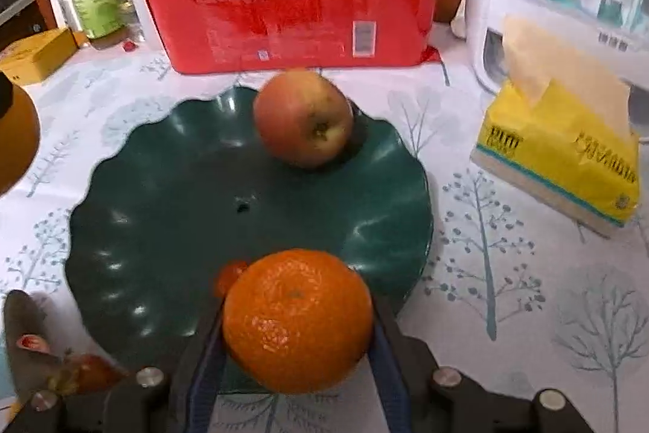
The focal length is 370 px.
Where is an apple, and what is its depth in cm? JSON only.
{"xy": [305, 124], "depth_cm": 22.7}
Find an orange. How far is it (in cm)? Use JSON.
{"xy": [299, 320], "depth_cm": 9.7}
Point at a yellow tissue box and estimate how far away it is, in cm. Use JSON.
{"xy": [561, 169], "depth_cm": 21.1}
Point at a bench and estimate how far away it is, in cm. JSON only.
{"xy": [567, 308], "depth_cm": 18.4}
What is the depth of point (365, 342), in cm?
10.5
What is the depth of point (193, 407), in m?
0.07
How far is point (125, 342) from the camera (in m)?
0.18
